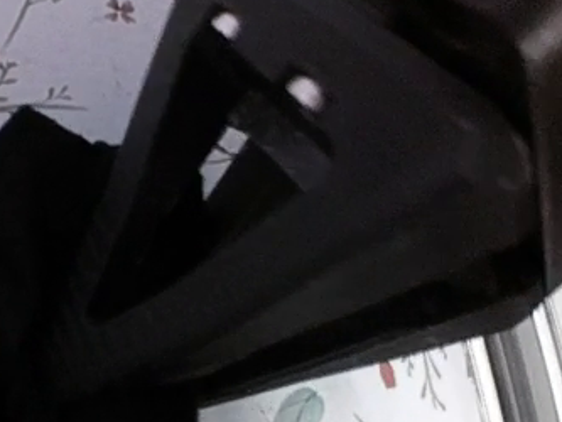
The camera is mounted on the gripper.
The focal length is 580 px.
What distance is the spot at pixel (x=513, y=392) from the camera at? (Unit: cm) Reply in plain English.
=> The spot at pixel (x=513, y=392) appears at a camera distance of 19.1 centimeters.
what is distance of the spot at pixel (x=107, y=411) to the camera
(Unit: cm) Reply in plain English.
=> The z-distance from the camera to the spot at pixel (x=107, y=411) is 8.9 centimeters.
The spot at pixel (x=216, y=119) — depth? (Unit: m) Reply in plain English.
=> In camera coordinates, the spot at pixel (x=216, y=119) has a depth of 0.092 meters.
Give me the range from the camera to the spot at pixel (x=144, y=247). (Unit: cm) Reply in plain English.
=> The spot at pixel (x=144, y=247) lies at roughly 9.1 centimeters from the camera.
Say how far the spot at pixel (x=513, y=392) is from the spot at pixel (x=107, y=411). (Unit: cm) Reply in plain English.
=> The spot at pixel (x=107, y=411) lies at a distance from the spot at pixel (x=513, y=392) of about 15.7 centimeters.
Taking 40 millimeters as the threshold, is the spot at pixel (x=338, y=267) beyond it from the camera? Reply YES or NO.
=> YES
